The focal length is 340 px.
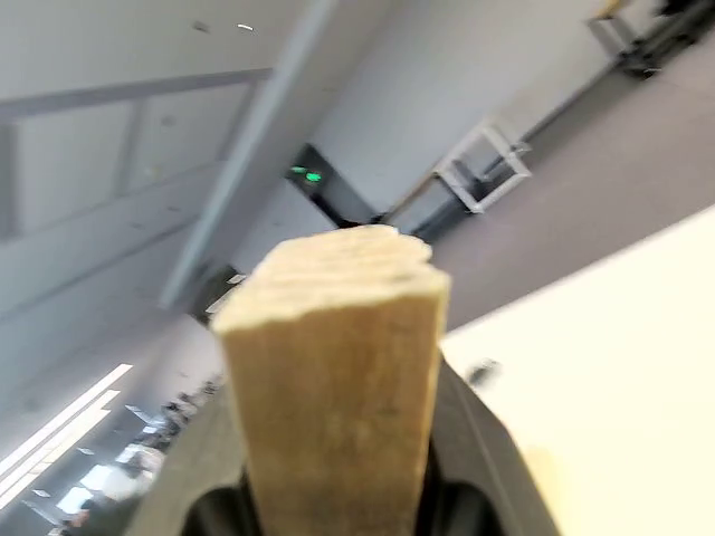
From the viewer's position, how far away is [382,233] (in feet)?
0.24

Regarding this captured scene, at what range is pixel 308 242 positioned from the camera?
0.256 ft

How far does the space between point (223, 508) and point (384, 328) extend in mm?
43

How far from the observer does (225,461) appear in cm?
6.1

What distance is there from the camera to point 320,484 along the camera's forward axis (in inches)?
2.35

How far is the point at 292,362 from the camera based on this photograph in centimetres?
5.0

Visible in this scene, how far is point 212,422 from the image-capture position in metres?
0.07

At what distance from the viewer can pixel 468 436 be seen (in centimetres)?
6.2

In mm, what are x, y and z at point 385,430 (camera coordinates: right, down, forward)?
(5, 22, 54)

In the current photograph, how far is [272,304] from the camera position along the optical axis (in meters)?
0.05

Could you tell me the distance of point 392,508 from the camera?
0.06 meters

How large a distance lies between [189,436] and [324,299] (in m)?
0.04

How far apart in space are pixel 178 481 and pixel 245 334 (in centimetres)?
3.1

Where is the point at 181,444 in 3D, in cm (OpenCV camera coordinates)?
(-3.3, 2.9, 6.5)

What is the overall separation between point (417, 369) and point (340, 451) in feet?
0.07

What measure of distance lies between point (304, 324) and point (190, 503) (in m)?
0.04

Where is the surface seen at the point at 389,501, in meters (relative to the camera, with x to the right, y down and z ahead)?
(0.006, 0.037, 0.060)
